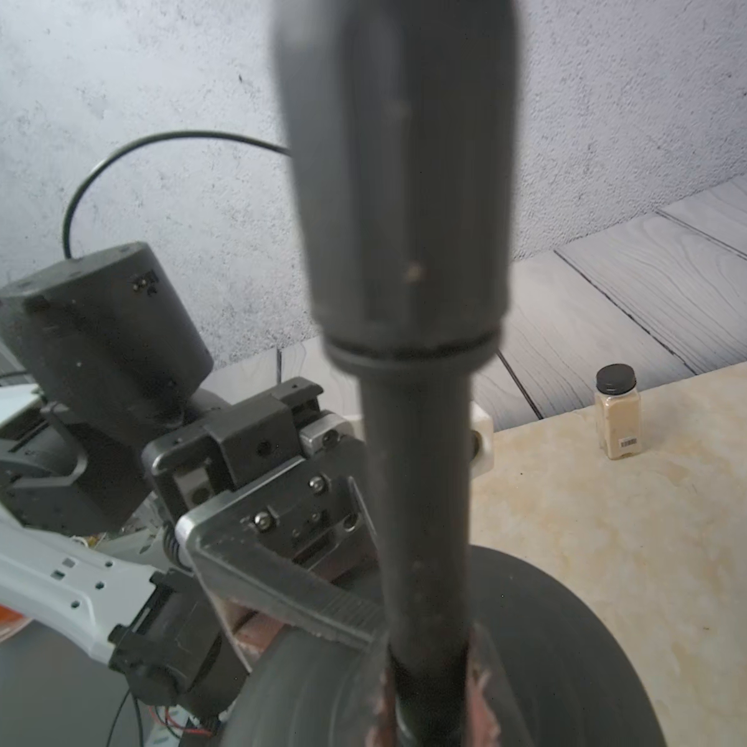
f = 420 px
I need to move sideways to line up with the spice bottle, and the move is 20.9 centimeters to the right.
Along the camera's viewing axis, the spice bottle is 48.5 centimeters out.
